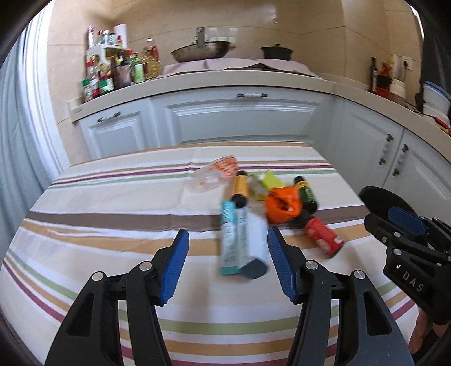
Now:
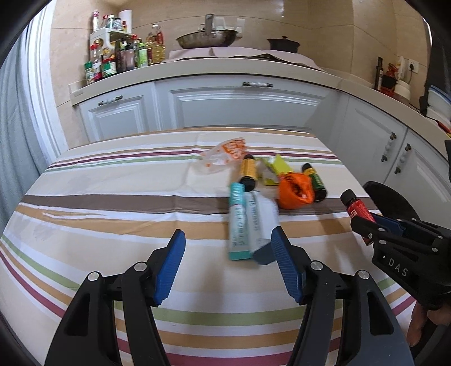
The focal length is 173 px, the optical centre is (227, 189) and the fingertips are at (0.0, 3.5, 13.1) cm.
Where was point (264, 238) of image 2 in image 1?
[251, 255]
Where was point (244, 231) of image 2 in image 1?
[234, 247]
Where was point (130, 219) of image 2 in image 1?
[129, 237]
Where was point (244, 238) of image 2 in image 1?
[233, 254]
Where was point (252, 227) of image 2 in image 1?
[240, 244]
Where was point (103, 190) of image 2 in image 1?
[104, 208]
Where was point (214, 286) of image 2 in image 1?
[208, 299]
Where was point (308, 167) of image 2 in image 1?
[300, 180]
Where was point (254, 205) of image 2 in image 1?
[244, 222]
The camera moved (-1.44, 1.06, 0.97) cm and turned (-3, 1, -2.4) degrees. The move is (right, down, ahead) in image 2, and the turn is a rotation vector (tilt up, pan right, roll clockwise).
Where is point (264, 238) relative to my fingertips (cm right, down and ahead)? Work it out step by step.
Same point in image 1: (251, 255)
Lens distortion: small
Corrected for the turn = (251, 255) rotated by (3, -1, 2.4) degrees = (245, 246)
Disparity in x = 245 - 264 = -19 px
Pixels from centre = 245 - 227 = 18 px
Depth = (focal length · move right - pixels from centre · move ahead) / disparity = (173 · (-1.44) - 18 · 0.97) / (-19) = (-249.12 - 17.46) / (-19) = -266.58 / (-19) = 14.0 cm
Right of the camera ≈ 3.1 cm
Down from the camera ≈ 4.2 cm
From the fingertips = (right, down, depth) - fingertips = (3.1, 4.2, 14.0) - (0.0, 3.5, 13.1) = (3.1, 0.7, 0.9) cm
Between the fingers? maybe
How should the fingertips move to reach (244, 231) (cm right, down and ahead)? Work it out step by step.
Same point in image 1: (234, 247)
Lens distortion: small
Corrected for the turn = (234, 247) rotated by (3, -1, 2.4) degrees = (229, 237)
Disparity in x = 229 - 244 = -15 px
Pixels from centre = 229 - 227 = 2 px
Depth = (focal length · move right - pixels from centre · move ahead) / disparity = (173 · (-1.44) - 2 · 0.97) / (-15) = (-249.12 - 1.94) / (-15) = -251.06 / (-15) = 16.7 cm
Right of the camera = (x - centre x) · depth / focal length = (244 - 227) · 16.7 / 173 = 1.6 cm
Down from the camera = (y - centre y) · depth / focal length = (231 - 189) · 16.7 / 173 = 4.1 cm
From the fingertips = (right, down, depth) - fingertips = (1.6, 4.1, 16.7) - (0.0, 3.5, 13.1) = (1.6, 0.6, 3.6) cm
Between the fingers? no
